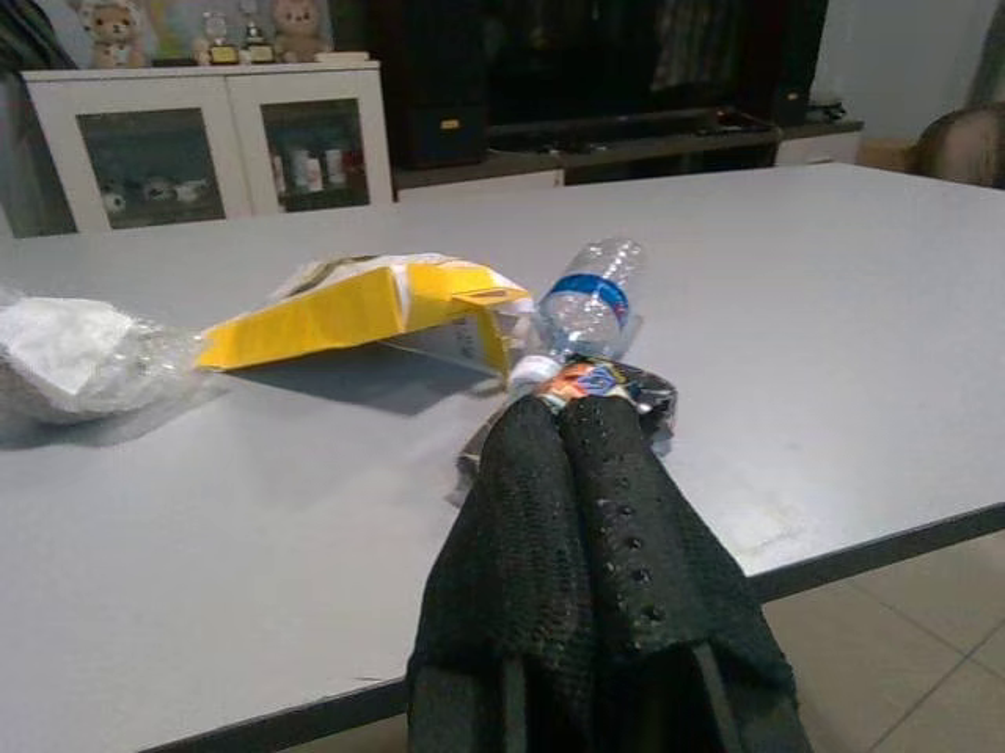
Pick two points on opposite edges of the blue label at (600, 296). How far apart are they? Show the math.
Actual span: about 4.2 cm
Edges: (562, 279), (629, 309)
Apparent span = sqrt((629 - 562)^2 + (309 - 279)^2) = 73 px
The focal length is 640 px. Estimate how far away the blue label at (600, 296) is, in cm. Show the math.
Distance from the camera = focal length * actual span / apparent span = 640 * 4.2 / 73 = 36.8 cm
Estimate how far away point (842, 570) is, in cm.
24.1
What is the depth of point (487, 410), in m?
0.33
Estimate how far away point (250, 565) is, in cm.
23.6
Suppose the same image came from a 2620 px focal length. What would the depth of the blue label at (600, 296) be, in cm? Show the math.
Distance from the camera = focal length * actual span / apparent span = 2620 * 4.2 / 73 = 150.7 cm
